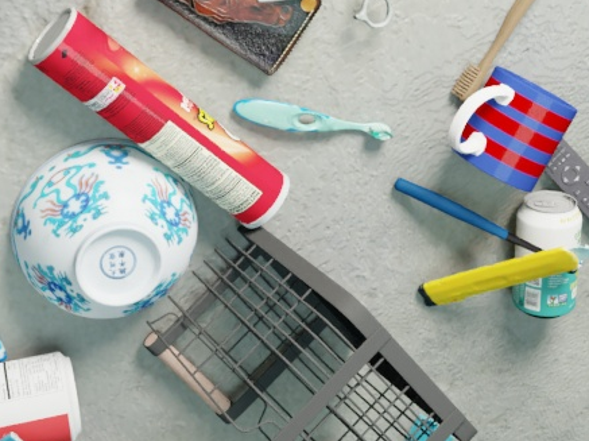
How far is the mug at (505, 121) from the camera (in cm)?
98.3
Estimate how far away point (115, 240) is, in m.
0.889
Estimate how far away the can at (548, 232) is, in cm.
106.1
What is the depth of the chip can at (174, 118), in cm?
91.8
